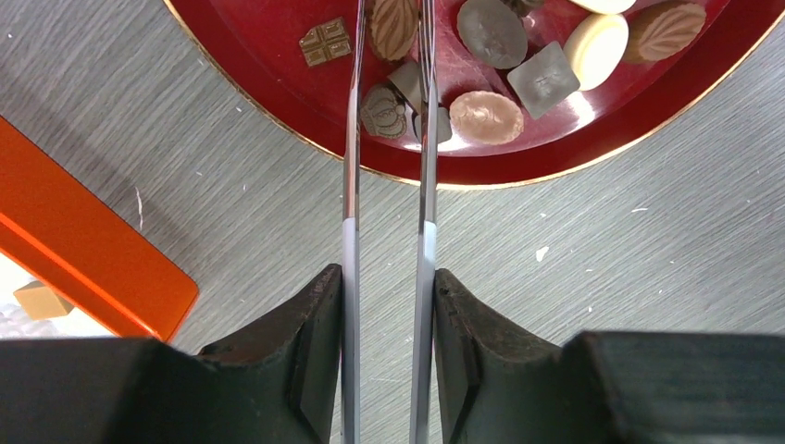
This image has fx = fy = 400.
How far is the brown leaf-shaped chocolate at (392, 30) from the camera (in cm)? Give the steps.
True size ≈ 2.0 cm
Edges: (370, 30), (416, 30)
Size in the image = 416 − 370 = 46 px
Depth = focal length × true size ÷ size in the image = 400 × 2.0 ÷ 46 = 17.4 cm
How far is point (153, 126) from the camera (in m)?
0.21
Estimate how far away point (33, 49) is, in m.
0.19
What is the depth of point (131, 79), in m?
0.20
